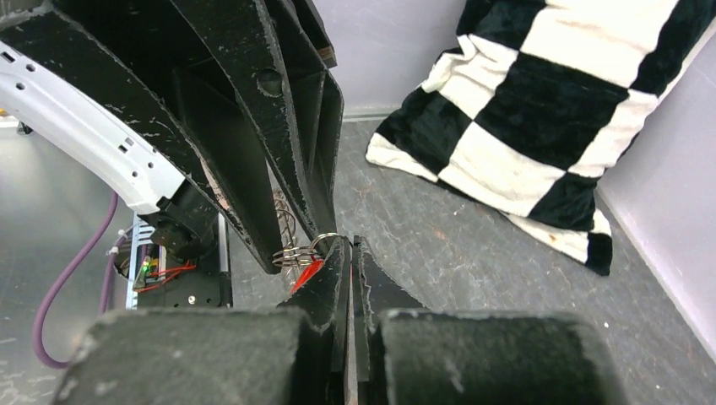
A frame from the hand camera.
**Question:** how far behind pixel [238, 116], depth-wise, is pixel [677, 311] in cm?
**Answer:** 44.1

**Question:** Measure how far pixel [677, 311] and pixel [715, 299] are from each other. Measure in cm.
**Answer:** 5.3

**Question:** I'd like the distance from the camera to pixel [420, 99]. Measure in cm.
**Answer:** 64.3

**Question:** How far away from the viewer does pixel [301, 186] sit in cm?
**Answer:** 13.4

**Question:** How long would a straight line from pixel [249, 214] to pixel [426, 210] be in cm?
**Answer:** 50.8

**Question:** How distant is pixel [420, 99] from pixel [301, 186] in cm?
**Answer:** 55.5

